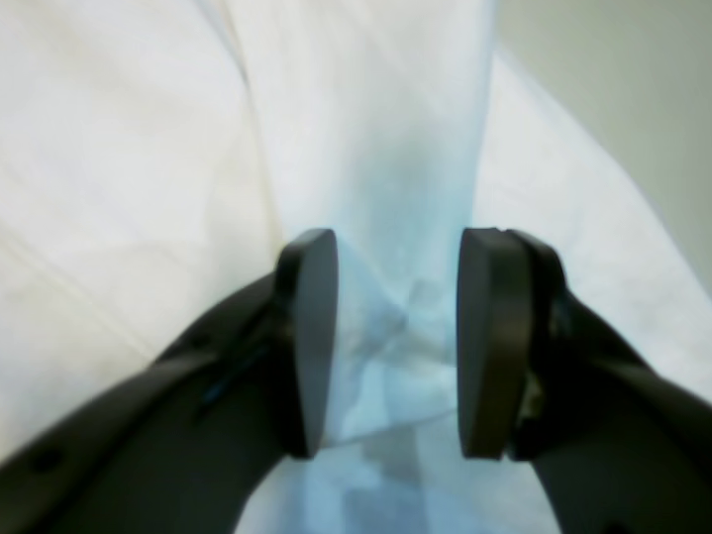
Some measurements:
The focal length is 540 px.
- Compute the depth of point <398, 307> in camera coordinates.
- 18.2 cm.
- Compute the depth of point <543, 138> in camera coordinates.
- 19.7 cm.
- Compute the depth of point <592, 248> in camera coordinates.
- 20.5 cm.
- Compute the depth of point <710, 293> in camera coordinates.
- 22.5 cm.
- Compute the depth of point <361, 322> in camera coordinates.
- 17.8 cm.
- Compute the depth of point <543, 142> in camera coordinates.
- 19.7 cm.
